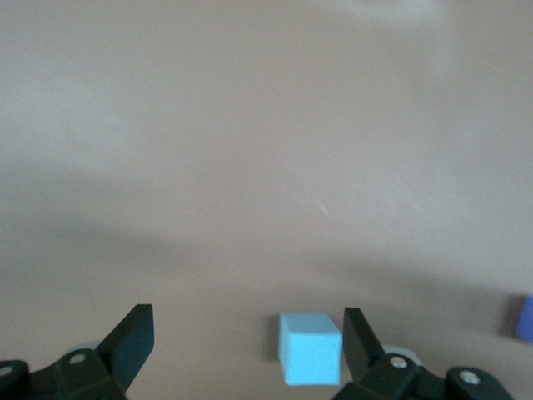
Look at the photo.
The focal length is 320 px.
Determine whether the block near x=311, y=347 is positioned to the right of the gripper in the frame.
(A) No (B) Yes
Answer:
B
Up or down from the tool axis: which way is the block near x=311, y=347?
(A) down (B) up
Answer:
A
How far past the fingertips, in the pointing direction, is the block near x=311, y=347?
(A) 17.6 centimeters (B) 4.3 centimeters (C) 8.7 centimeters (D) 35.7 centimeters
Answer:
A
